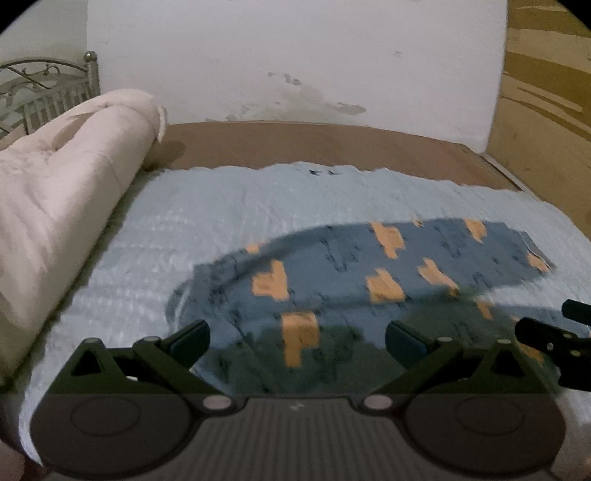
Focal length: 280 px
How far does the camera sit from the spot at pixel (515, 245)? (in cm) 42.2 centimetres
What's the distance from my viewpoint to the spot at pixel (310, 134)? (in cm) 102.3 centimetres
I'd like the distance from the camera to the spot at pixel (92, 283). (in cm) 34.5 centimetres
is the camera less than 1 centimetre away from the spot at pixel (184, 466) No
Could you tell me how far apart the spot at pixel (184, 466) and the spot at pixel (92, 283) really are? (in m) 0.438 metres
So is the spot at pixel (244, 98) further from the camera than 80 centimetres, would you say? Yes
